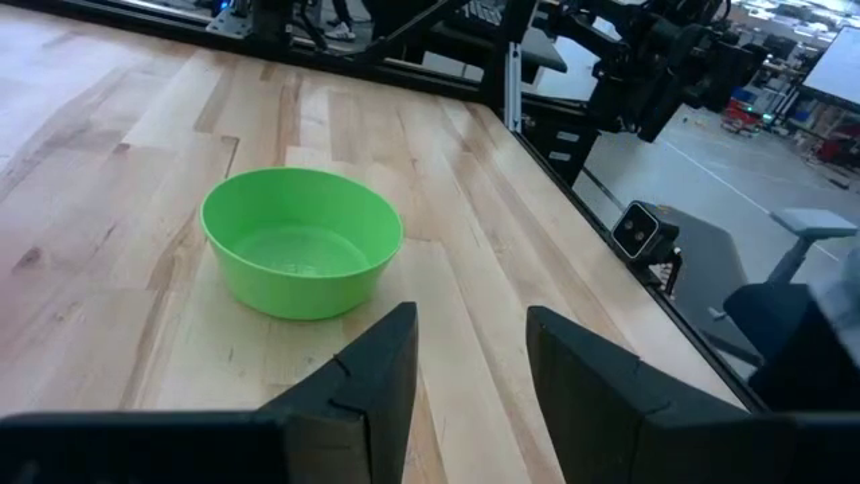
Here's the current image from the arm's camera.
The bright green plastic bowl @ x=303, y=230 is located 24 cm from the end effector's fingertips.
